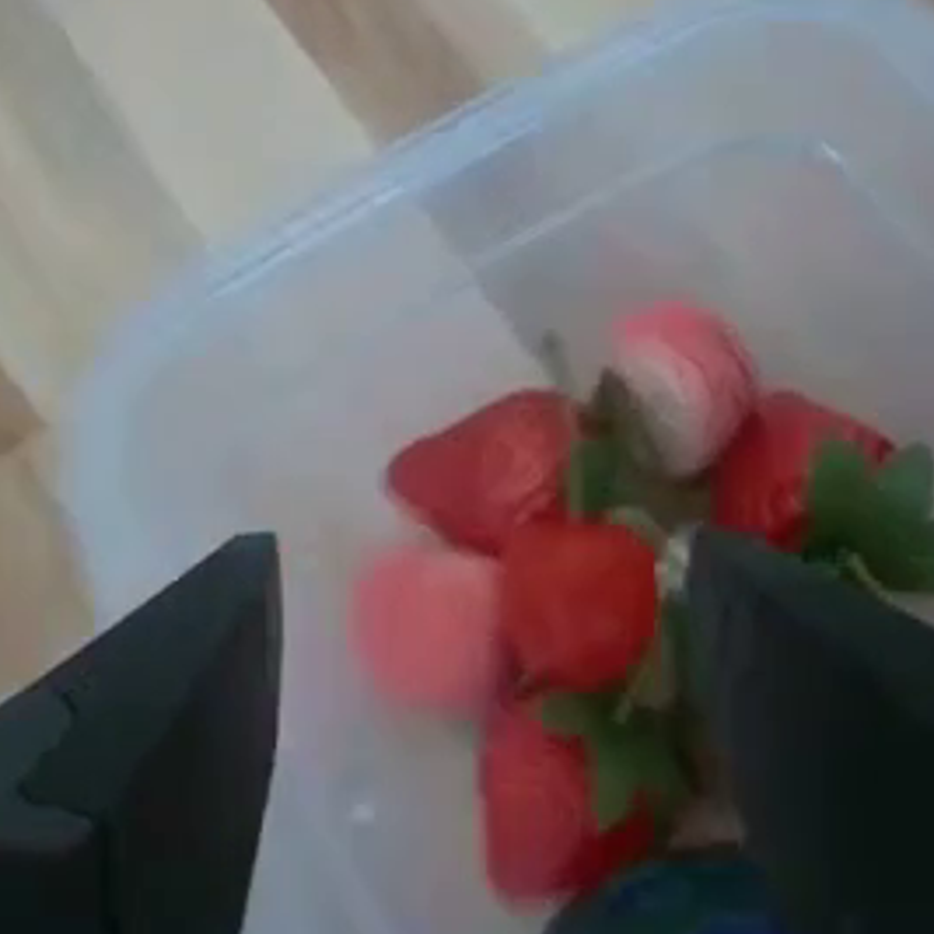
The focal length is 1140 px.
What distance separates the red strawberry at (480, 477) from the camera? I need it in centimeters.
18.4
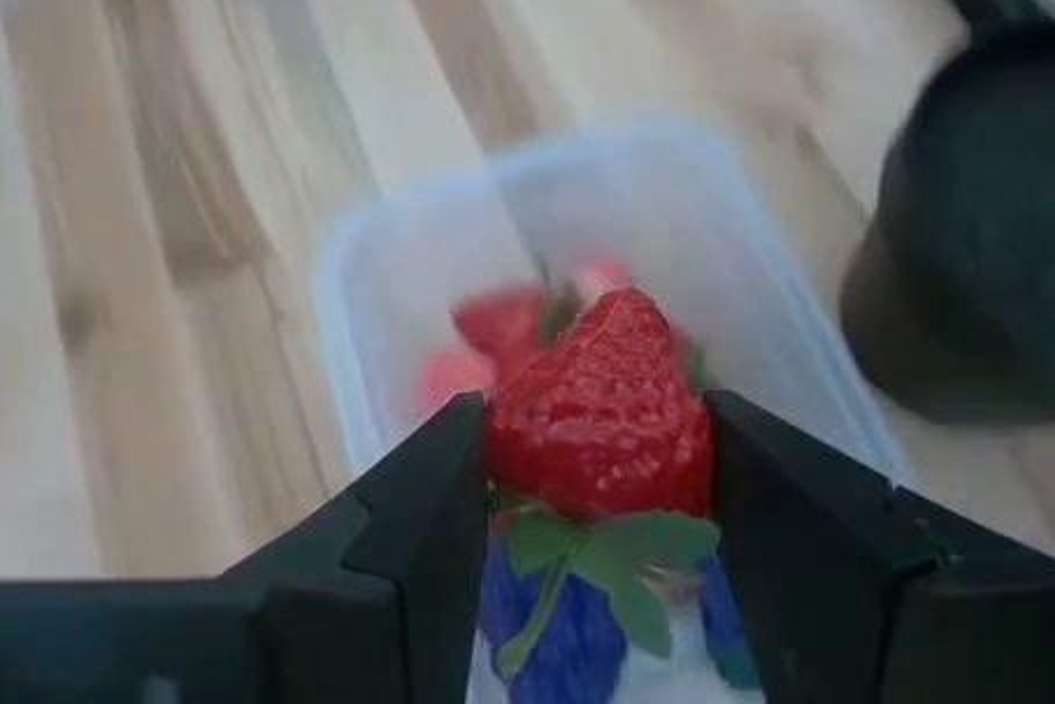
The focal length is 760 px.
What distance separates the red strawberry at (600, 428) from the camera? I need it in centimeters.
9.0
